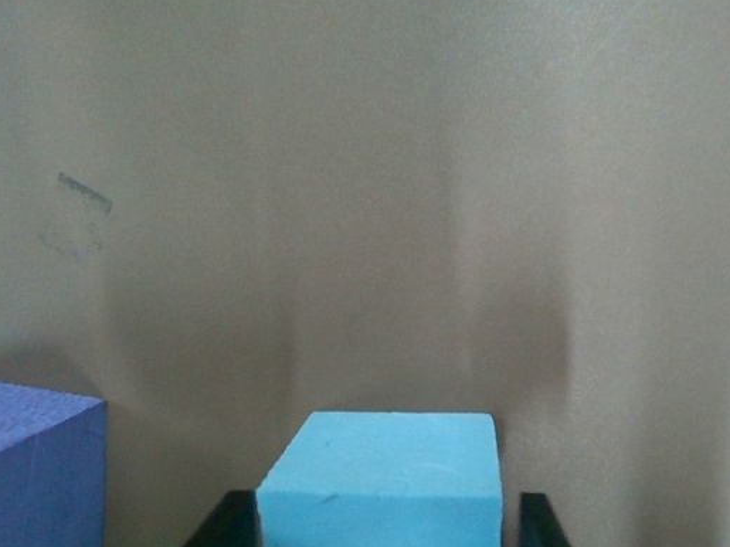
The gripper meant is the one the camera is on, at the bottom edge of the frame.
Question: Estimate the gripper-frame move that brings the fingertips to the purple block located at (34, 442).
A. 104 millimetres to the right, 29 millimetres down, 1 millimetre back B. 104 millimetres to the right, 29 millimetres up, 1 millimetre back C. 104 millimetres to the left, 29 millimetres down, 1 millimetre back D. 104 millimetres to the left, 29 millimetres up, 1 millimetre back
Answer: D

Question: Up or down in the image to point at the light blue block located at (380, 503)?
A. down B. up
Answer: B

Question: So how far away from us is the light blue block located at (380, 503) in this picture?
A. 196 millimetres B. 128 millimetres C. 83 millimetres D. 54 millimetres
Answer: B

